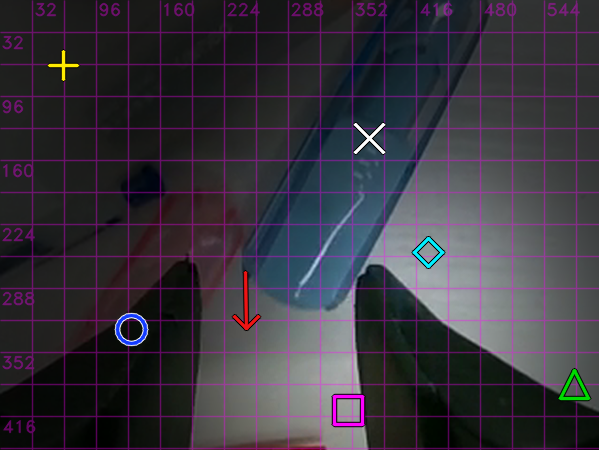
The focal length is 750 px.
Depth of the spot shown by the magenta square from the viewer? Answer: Approximately 210 millimeters.
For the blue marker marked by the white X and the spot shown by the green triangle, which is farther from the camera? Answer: The spot shown by the green triangle.
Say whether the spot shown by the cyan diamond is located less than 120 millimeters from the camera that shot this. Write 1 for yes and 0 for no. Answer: 0
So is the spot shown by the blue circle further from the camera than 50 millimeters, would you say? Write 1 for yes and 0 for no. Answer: 1
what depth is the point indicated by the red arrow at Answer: Approximately 195 millimeters.
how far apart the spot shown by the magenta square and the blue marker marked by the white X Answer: Approximately 84 millimeters.
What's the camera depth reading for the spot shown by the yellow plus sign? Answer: Approximately 163 millimeters.
